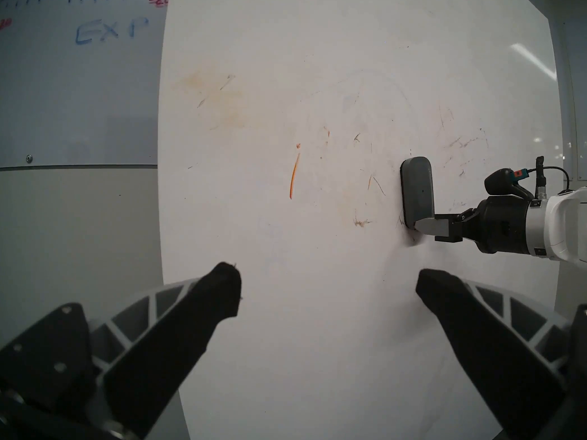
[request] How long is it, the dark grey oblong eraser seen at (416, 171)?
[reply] ~10.5 cm
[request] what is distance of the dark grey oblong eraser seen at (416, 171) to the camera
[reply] ~44.7 cm
